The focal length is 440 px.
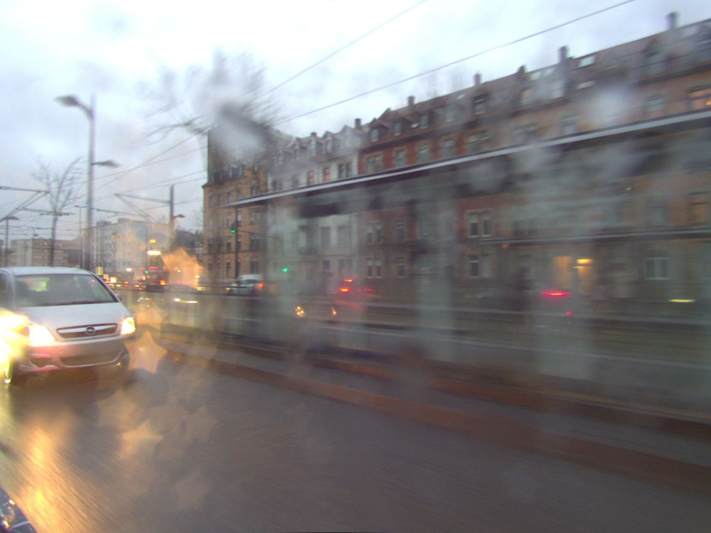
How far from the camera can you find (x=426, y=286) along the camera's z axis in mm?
42464

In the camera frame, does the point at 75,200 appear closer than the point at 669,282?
No

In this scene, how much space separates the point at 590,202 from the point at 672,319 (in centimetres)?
3350

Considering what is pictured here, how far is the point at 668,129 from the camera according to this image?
3972 mm

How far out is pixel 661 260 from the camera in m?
3.93

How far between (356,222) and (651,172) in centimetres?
339

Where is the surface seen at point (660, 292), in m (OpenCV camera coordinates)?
(2.62, 0.22, 3.94)

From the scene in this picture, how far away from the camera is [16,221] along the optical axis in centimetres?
2293

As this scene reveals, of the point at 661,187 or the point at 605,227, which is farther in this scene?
the point at 605,227

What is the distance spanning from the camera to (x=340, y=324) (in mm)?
6561

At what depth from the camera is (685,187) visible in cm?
393

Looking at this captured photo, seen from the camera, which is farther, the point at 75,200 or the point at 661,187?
the point at 75,200

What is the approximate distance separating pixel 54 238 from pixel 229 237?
151 ft

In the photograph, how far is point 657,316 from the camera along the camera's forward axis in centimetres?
398

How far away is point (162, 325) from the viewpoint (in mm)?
9438

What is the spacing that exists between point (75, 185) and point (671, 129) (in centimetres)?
1992

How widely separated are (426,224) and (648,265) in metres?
38.9

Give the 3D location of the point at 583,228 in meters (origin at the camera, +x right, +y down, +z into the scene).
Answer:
(17.05, -2.78, 33.97)

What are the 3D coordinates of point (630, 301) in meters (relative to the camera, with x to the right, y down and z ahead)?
(2.46, 0.31, 4.09)

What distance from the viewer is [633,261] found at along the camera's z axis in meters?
4.04

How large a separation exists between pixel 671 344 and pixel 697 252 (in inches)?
30.4

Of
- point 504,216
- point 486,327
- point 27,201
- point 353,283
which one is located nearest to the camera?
point 353,283

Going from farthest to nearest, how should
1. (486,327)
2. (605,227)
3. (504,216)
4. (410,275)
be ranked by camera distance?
(410,275), (504,216), (605,227), (486,327)
